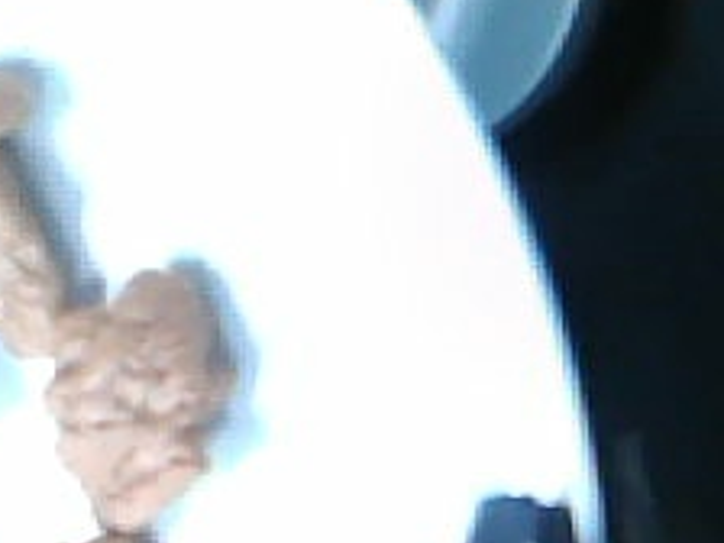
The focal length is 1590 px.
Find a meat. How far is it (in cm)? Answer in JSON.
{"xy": [137, 392], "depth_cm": 14.6}
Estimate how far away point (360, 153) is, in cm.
12.7
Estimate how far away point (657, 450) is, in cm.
16.3
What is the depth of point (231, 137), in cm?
13.8
